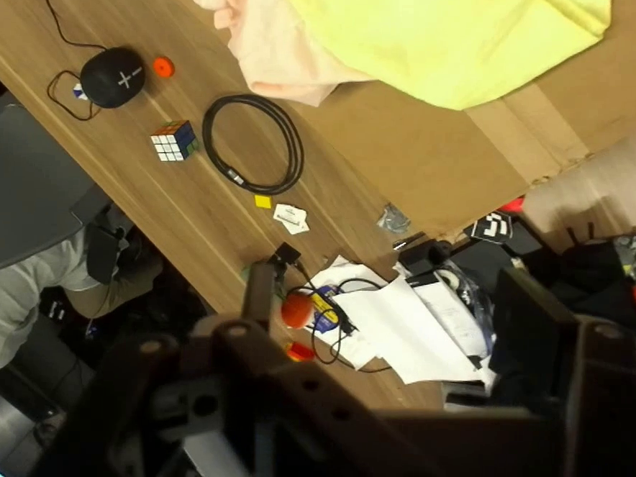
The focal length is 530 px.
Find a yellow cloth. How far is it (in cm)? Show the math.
Position in the image: (455, 28)
Edge pixels: (311, 34), (602, 34)
Size in pixels = 602 - 311 = 291 px
Real size ≈ 23.6 cm
Distance = focal length × real size / size in pixels = 530 × 23.6 / 291 = 43.0 cm
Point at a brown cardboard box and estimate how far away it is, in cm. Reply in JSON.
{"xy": [451, 161], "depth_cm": 57.2}
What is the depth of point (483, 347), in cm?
100.5
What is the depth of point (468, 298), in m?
0.989
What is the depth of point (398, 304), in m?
1.075
